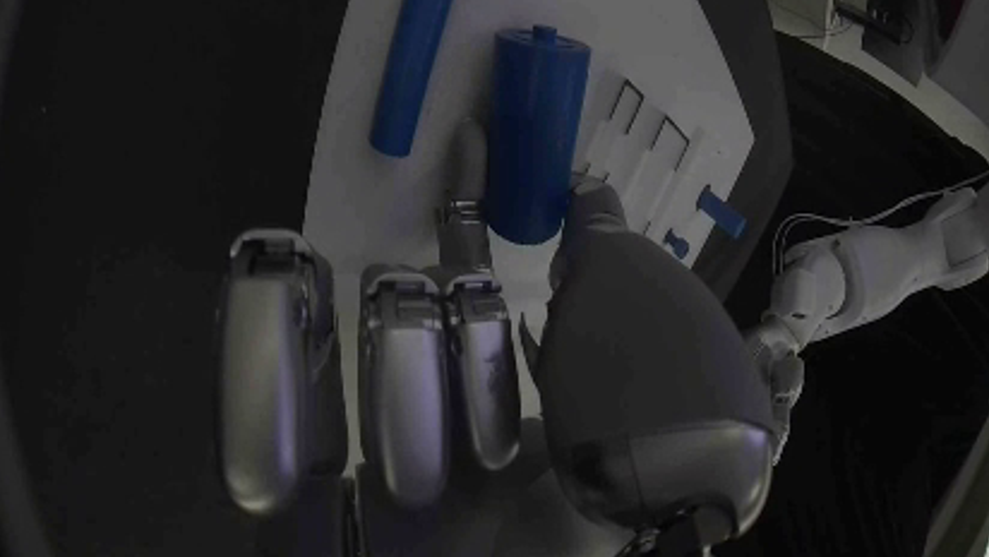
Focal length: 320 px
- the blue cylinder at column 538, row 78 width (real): 2.9cm
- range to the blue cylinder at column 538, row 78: 9.6cm
